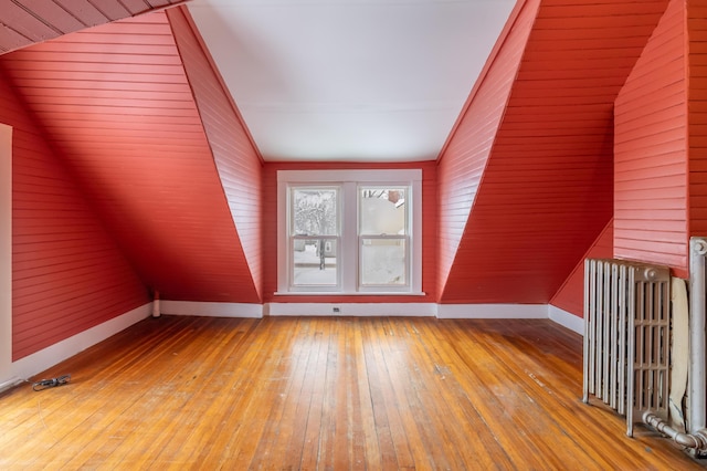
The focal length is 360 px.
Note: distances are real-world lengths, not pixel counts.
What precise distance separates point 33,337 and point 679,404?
465 centimetres

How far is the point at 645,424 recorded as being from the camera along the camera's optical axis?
88.6 inches

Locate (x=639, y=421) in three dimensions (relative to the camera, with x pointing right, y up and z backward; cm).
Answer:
(178, -116, -225)

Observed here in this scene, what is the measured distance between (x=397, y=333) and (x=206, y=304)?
102 inches

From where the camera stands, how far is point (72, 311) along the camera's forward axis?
3451mm

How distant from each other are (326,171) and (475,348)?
2.79 metres

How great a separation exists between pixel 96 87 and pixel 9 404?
90.4 inches

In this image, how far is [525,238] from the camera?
3.81m

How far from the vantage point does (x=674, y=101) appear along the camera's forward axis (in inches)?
83.9

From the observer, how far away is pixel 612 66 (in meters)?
2.40

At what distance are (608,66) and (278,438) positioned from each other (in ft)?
10.4

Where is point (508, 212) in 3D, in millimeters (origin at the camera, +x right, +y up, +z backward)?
(1520, 222, -3541)

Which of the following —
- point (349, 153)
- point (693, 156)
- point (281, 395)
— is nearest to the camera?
point (693, 156)

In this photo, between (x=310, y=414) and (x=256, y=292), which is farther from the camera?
(x=256, y=292)

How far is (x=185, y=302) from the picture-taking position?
489 cm

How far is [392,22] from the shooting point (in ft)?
7.98

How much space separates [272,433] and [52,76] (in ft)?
9.21

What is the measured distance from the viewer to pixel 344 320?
15.4 feet

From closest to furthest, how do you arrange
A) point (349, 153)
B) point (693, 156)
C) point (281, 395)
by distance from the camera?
point (693, 156) → point (281, 395) → point (349, 153)

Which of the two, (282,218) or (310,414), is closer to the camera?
(310,414)

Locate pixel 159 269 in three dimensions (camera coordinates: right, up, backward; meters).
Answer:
(-2.35, -0.41, -4.38)

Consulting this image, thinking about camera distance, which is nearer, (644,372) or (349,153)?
(644,372)

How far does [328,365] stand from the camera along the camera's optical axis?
3266mm
